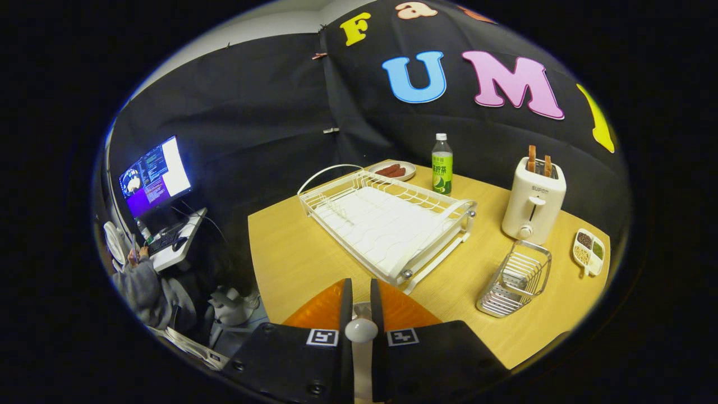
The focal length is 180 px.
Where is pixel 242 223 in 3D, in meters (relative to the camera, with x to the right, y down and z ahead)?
(-0.688, 0.087, 0.872)

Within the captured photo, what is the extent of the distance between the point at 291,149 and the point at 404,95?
659 mm

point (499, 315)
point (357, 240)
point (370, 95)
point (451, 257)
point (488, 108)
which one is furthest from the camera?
point (370, 95)

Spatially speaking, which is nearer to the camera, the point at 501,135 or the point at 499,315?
the point at 499,315

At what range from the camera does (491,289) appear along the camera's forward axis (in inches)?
6.80

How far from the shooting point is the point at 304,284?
30.9 centimetres

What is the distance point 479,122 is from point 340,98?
0.788 m

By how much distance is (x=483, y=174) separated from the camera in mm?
595

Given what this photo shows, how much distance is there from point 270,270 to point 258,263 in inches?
1.94

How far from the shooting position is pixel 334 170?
3.598ft

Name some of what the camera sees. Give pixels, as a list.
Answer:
- monitor (155, 177)
- white spoon (361, 330)
- person (140, 286)
- keyboard (165, 240)

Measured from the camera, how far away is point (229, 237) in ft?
2.766

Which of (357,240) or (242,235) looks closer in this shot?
(357,240)

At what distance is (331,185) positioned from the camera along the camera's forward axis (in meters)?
0.533

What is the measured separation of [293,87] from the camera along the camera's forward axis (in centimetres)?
74.2

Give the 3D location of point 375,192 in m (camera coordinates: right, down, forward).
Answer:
(0.033, -0.060, 0.553)

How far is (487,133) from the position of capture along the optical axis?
49.3 cm

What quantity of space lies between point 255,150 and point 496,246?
1.062 metres
